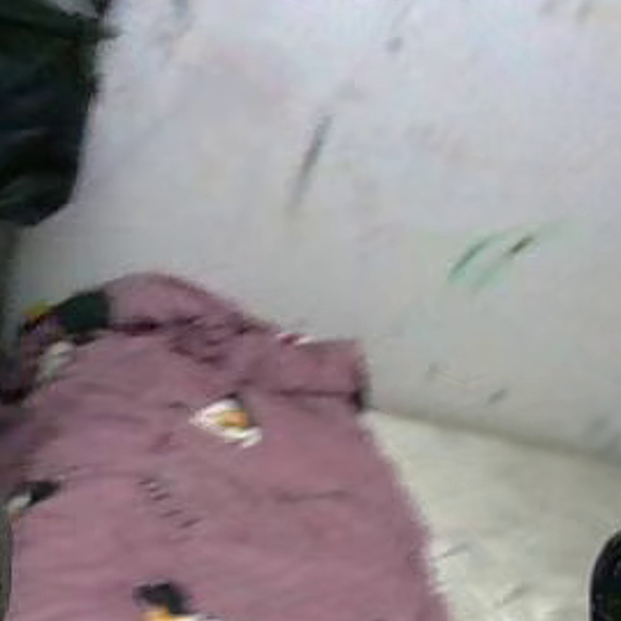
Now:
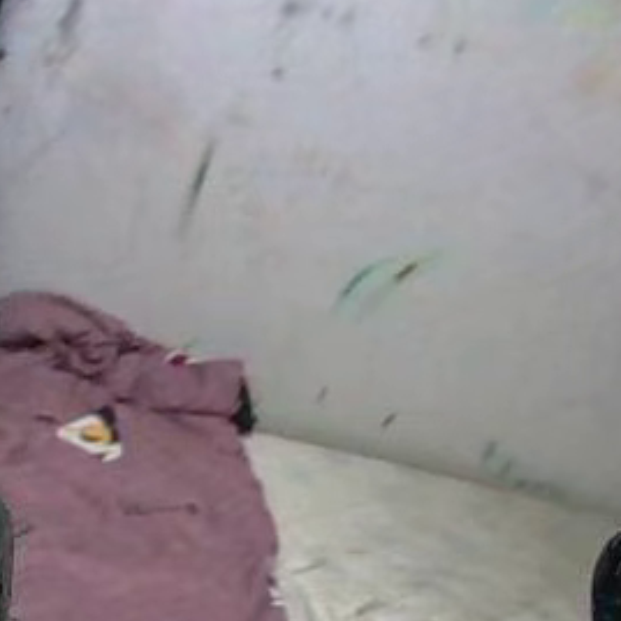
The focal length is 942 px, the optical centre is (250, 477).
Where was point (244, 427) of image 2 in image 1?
[360, 407]
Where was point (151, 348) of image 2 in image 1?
[264, 329]
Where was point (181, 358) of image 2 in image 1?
[292, 337]
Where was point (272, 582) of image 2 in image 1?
[428, 568]
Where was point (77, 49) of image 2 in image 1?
[192, 26]
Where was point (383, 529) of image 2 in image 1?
[513, 509]
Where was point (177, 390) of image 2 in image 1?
[297, 371]
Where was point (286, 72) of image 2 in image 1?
[403, 44]
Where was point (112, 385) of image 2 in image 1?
[233, 368]
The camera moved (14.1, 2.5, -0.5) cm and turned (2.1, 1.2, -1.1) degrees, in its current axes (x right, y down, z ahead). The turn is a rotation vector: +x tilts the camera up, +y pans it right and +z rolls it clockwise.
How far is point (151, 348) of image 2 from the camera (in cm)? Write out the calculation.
Match in image 1: (264, 329)
Lens distortion: small
Corrected for the turn = (264, 329) rotated by (-2.1, -1.2, 1.1) degrees = (247, 364)
Shift in x = 247 - 151 = 96 px
Pixels from centre = 247 - 250 = -3 px
Depth = (focal length * move right - pixels from centre * move ahead) / shift = (942 * 14.1 - (-3) * (-0.5)) / 96 = (13282.2 - 1.5) / 96 = 13280.7 / 96 = 138.3 cm
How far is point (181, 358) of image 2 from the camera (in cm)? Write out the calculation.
Match in image 1: (292, 337)
Lens distortion: small
Corrected for the turn = (292, 337) rotated by (-2.1, -1.2, 1.1) degrees = (274, 373)
Shift in x = 274 - 181 = 93 px
Pixels from centre = 274 - 250 = 24 px
Depth = (focal length * move right - pixels from centre * move ahead) / shift = (942 * 14.1 - 24 * (-0.5)) / 93 = (13282.2 - (-12)) / 93 = 13294.2 / 93 = 142.9 cm
